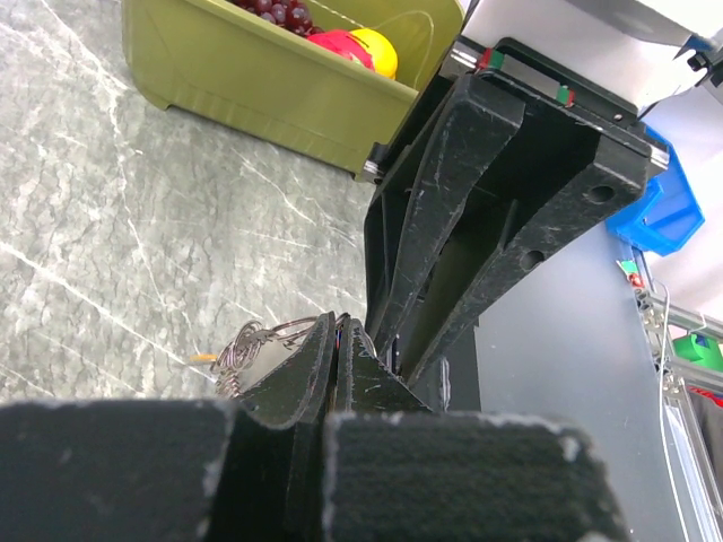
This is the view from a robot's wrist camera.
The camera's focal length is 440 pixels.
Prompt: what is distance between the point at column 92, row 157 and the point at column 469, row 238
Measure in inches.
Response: 16.0

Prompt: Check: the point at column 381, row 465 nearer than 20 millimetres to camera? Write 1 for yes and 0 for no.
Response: 0

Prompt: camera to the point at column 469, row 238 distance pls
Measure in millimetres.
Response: 195

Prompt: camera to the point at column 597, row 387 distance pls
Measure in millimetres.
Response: 639

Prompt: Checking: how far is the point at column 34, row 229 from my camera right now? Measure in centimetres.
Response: 38.1

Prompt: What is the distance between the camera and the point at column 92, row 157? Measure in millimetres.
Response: 433

